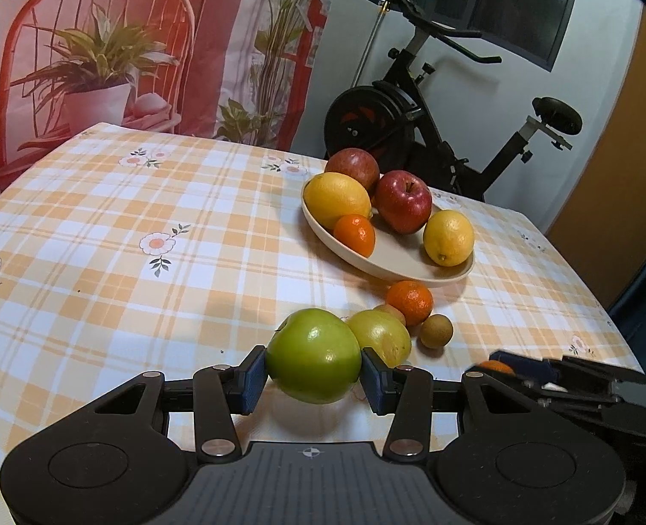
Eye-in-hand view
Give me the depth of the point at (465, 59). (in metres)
roughly 1.167 m

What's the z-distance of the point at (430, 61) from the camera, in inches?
roughly 50.5 in

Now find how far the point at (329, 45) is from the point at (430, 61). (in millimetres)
roughly 496 mm

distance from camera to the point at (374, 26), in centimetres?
roughly 133.6 cm

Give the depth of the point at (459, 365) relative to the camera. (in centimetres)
roughly 22.7 cm

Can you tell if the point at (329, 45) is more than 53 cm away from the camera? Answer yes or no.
yes

